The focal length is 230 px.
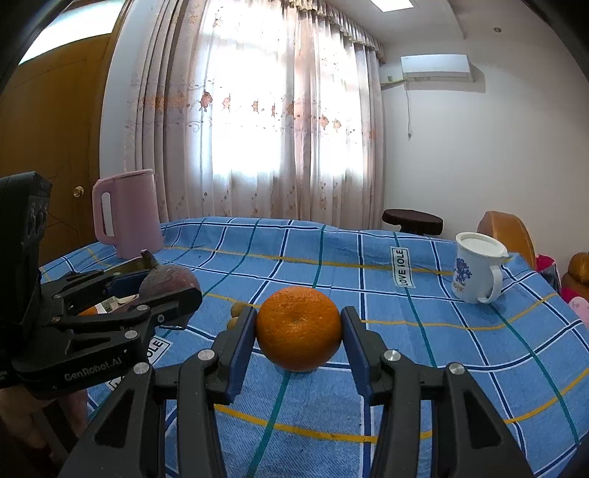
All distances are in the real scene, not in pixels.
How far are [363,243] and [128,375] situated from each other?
41.6cm

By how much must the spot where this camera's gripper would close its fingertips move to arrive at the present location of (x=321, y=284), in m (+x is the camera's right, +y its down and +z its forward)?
(0.039, 0.014, 0.232)

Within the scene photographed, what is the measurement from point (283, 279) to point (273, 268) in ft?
0.148

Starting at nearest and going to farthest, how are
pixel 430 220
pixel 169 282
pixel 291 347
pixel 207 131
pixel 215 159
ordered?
pixel 291 347 → pixel 169 282 → pixel 207 131 → pixel 215 159 → pixel 430 220

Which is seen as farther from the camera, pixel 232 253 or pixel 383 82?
pixel 383 82

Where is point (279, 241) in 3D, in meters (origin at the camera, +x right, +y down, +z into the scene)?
(-0.035, -0.024, 0.469)

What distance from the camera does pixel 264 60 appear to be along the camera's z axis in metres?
1.085

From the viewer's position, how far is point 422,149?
78.14 inches

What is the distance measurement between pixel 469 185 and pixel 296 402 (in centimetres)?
247.6

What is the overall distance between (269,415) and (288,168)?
146.8 cm

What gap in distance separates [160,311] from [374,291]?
30.4cm

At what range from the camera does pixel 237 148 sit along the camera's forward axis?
1.217m

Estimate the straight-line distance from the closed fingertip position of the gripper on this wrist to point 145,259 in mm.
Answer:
123

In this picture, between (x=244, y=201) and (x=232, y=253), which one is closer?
(x=232, y=253)

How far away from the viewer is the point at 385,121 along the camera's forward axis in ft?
7.075

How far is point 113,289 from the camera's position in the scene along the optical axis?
13.4 centimetres

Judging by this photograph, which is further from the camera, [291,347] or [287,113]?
[287,113]

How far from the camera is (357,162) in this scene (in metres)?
2.001

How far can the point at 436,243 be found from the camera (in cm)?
39.5

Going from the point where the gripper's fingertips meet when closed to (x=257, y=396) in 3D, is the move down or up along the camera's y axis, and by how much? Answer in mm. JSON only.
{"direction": "down", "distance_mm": 89}

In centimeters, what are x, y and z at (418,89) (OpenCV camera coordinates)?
(134.7, -182.6, 174.3)

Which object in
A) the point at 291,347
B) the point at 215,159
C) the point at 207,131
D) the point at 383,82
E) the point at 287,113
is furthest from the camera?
the point at 383,82

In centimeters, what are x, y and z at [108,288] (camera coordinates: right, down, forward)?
(-14.8, 2.8, 13.1)

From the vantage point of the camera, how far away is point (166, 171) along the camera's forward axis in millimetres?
974

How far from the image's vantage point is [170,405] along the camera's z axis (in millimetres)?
141

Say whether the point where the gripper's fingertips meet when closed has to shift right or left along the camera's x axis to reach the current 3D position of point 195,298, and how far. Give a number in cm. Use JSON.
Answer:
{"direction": "left", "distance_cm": 7.0}

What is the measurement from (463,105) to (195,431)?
2.734 m
